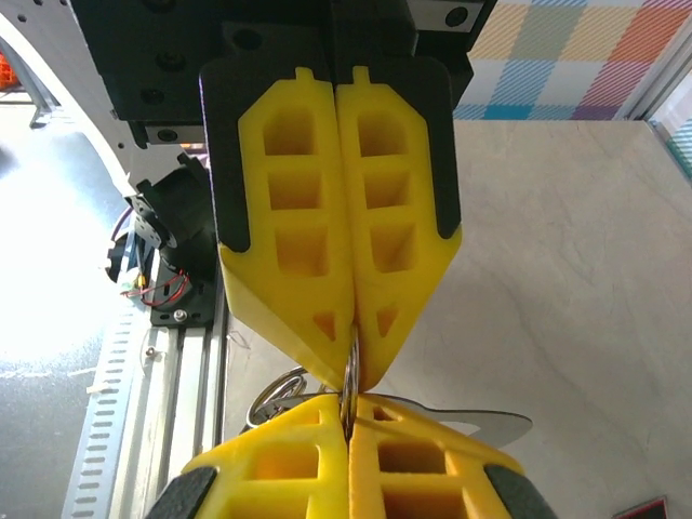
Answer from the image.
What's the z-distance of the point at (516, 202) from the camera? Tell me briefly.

The point at (516, 202) has a depth from the camera of 24.6in.

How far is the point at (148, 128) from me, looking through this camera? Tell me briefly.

Looking through the camera, the point at (148, 128) is about 4.8in away.

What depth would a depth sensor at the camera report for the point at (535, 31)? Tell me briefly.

Seen from the camera, the point at (535, 31) lies at a depth of 25.7in.

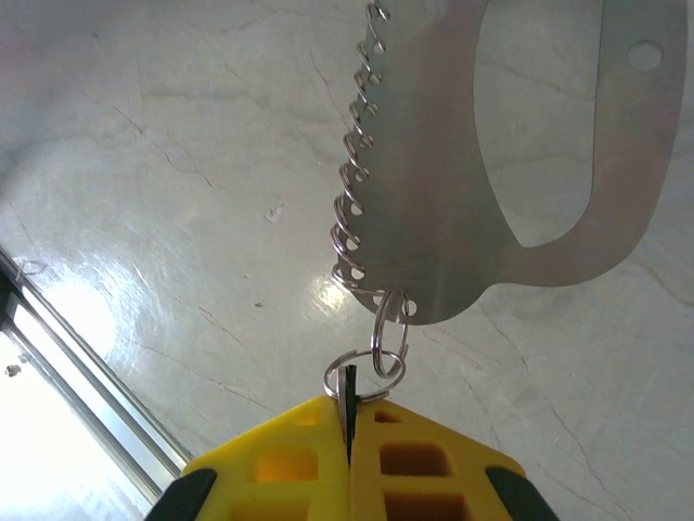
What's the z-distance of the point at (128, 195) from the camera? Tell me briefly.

The point at (128, 195) has a depth from the camera of 9.2in.

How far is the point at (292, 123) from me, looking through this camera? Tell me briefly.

Looking through the camera, the point at (292, 123) is about 7.1in away.

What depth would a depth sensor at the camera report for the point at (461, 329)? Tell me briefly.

Seen from the camera, the point at (461, 329) lies at a depth of 6.5in.

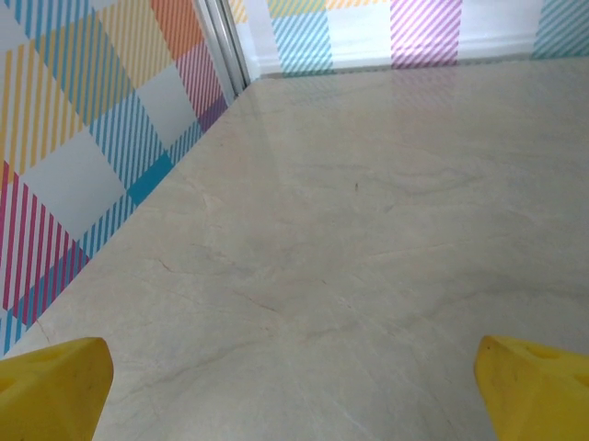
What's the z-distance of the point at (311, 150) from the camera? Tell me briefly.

The point at (311, 150) has a depth from the camera of 15.5in.

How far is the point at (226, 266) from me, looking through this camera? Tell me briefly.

Looking through the camera, the point at (226, 266) is about 11.5in away.

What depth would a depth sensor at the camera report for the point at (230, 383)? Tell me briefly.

Seen from the camera, the point at (230, 383) lies at a depth of 8.6in.

